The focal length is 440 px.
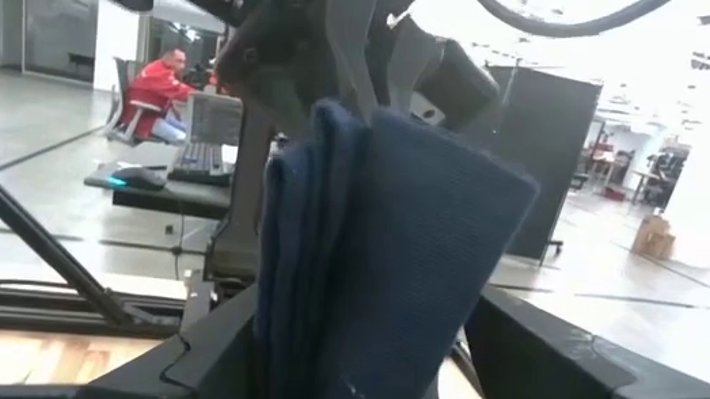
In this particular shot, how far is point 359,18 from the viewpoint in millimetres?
147

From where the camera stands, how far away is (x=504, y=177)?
0.244 ft

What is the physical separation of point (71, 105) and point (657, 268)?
694.4cm

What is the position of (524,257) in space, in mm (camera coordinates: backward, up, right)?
(-4361, -563, 1636)

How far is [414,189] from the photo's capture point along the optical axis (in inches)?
2.99

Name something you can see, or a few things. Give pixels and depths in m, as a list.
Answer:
- napkin [367, 244]: 0.078 m

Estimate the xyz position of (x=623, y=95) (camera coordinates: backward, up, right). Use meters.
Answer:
(-5.189, 1.161, 3.012)

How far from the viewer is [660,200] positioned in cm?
560.7

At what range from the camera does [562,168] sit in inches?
163.04

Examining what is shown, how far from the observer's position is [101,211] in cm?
314.9

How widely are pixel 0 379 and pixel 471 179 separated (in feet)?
1.921

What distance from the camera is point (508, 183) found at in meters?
0.074

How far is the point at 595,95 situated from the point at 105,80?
16.844 ft

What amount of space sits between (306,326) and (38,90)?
20.769ft

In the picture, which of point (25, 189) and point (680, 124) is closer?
point (25, 189)

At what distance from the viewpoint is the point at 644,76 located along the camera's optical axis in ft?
16.660

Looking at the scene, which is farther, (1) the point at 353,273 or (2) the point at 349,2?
(2) the point at 349,2

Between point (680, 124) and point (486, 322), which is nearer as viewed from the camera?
point (486, 322)
